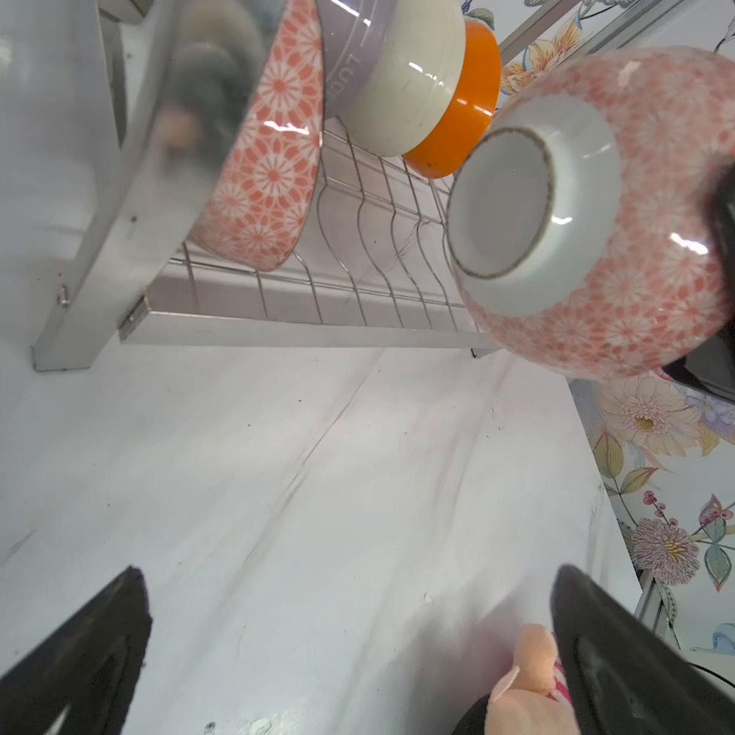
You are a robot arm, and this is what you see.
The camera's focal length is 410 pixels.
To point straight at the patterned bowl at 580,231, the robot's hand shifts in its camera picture up.
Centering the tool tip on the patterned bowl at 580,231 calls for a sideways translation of 7 cm to the right.
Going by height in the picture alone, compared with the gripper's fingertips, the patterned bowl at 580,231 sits higher.
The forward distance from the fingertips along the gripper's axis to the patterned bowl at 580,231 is 7 cm.
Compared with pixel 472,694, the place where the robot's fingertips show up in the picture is higher.
